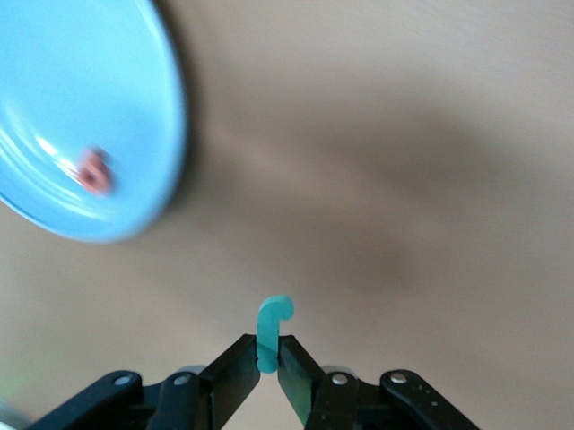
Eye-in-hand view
### Range to the spot at pixel (437, 17) (mm)?
Measured from the camera, the spot at pixel (437, 17) is 154 mm away.

### How much greater is the camera distance to the spot at pixel (500, 411) than to the spot at pixel (365, 180) (mm)?
The depth gap between the spot at pixel (365, 180) and the farther spot at pixel (500, 411) is 34 mm.

### What's the range from the camera to the spot at pixel (149, 255) (mm)?
The distance between the lens and the spot at pixel (149, 255) is 267 mm.

### Which one's nearer, the blue plate at (81, 81) or the spot at pixel (49, 171)?
The blue plate at (81, 81) and the spot at pixel (49, 171) differ in depth, and the closer of them is the blue plate at (81, 81).

